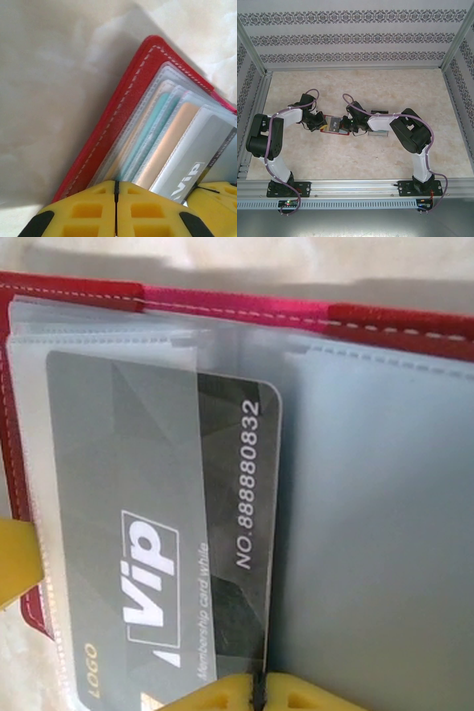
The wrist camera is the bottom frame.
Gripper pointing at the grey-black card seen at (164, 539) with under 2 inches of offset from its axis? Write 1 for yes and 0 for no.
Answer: 1
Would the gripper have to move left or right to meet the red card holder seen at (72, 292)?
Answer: left
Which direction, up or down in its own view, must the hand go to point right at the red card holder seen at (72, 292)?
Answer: up
